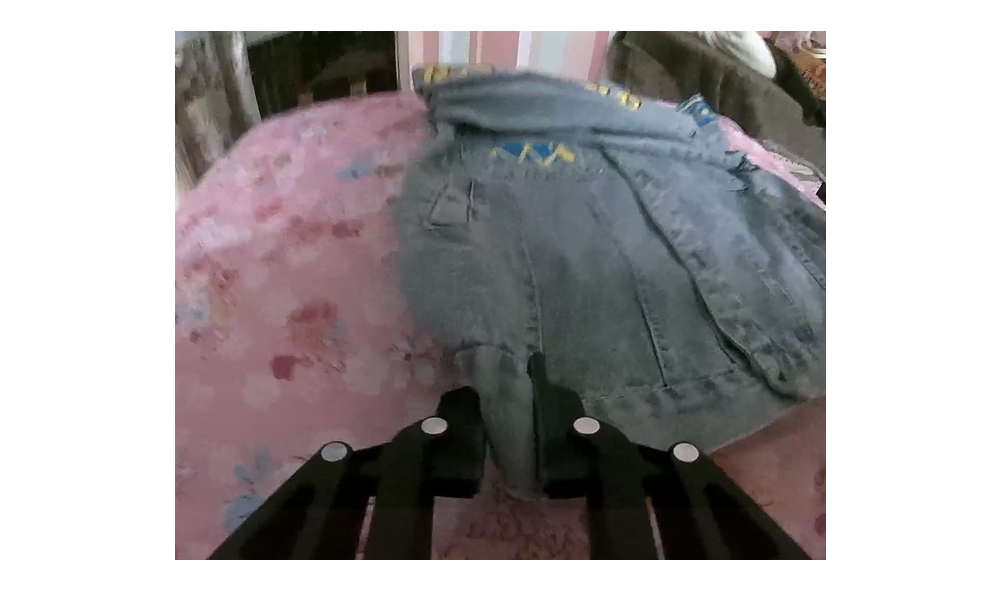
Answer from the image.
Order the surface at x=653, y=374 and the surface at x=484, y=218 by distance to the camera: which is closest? the surface at x=653, y=374
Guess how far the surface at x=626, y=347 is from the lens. 15.3 cm
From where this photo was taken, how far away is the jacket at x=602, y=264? 19.1 cm
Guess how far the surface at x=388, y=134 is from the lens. 34.4 cm
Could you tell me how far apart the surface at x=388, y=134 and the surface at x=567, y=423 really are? 38.2 cm
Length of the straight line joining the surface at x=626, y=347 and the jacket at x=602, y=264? 5.9 cm
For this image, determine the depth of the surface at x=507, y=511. 11.7 cm
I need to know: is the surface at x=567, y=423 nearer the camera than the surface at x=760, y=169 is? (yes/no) yes
